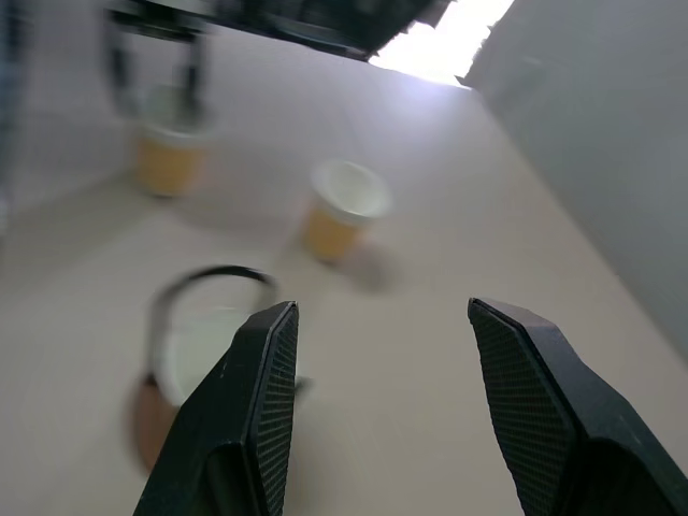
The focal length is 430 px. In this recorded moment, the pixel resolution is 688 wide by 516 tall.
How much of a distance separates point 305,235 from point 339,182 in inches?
2.75

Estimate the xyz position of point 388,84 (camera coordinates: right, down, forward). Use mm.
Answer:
(99, -345, 839)

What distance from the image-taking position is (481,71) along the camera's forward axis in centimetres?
102.0

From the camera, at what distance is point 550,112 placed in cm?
86.5

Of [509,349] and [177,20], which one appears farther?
[177,20]

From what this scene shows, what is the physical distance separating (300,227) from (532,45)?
29.70 inches

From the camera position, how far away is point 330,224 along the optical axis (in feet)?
1.36

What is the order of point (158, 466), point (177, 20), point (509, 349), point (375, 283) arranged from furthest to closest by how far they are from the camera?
point (375, 283)
point (177, 20)
point (509, 349)
point (158, 466)

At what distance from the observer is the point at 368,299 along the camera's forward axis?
17.80 inches

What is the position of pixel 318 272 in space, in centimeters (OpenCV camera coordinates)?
(-2.1, 1.5, 44.9)

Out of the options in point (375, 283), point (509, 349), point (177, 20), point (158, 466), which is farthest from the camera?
point (375, 283)

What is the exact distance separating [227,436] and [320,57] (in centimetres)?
83.3

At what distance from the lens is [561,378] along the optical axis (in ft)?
0.22

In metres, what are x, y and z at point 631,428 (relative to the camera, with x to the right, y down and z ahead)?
(0.042, 0.025, 0.060)

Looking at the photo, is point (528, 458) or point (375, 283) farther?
point (375, 283)

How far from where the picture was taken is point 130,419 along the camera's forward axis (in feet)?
0.96

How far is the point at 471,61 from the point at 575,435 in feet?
3.77

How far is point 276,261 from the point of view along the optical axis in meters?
0.43

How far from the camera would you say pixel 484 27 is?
1.01 m

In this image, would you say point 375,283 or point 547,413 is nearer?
point 547,413

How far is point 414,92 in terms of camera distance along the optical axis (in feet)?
2.84

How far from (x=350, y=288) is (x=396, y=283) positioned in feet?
0.20
